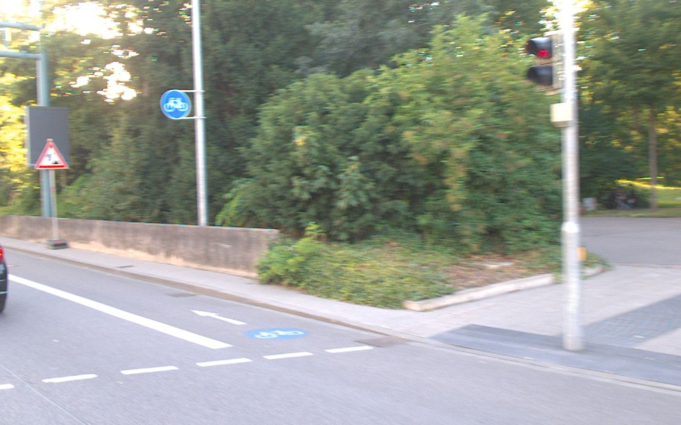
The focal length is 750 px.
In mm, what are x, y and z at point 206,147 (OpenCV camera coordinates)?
(-3220, -1488, 18012)

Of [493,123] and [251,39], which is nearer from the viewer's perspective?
[493,123]

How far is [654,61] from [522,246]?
695 inches

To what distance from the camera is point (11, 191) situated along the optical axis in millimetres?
33944

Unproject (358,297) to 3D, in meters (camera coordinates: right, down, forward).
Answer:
(0.26, 1.15, 10.64)

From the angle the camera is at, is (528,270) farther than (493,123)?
No

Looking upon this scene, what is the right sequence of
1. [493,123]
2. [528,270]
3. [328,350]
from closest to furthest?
[328,350]
[528,270]
[493,123]

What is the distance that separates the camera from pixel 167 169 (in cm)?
2088

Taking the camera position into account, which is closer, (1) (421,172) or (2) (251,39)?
(1) (421,172)

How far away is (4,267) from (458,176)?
22.7 ft

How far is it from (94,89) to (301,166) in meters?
13.6

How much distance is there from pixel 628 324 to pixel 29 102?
27.2 metres

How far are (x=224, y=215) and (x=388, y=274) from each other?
589 centimetres

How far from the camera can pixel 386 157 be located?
12929 millimetres

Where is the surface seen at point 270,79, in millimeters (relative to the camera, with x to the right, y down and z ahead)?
(-1643, -2957, 17385)

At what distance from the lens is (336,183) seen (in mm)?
12788

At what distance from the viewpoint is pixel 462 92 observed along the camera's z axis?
13.2m

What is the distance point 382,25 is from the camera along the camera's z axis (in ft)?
55.6

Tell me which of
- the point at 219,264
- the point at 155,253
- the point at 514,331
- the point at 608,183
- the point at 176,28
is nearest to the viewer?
the point at 514,331

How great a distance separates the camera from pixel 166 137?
19512mm

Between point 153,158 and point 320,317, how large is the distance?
13.9m

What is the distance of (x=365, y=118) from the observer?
13.2 m

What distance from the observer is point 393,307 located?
10159 millimetres
